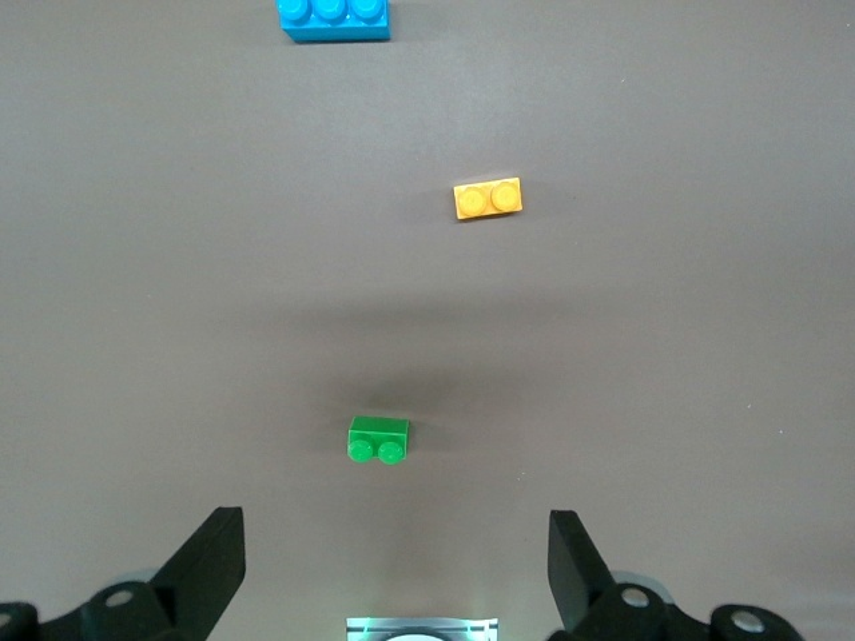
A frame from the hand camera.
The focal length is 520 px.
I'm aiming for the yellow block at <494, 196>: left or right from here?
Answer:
right
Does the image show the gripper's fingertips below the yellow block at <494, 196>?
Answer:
yes
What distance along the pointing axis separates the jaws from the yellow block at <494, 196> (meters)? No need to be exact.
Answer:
0.34 m
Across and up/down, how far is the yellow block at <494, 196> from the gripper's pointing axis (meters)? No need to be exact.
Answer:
right: 0.07 m, up: 0.15 m
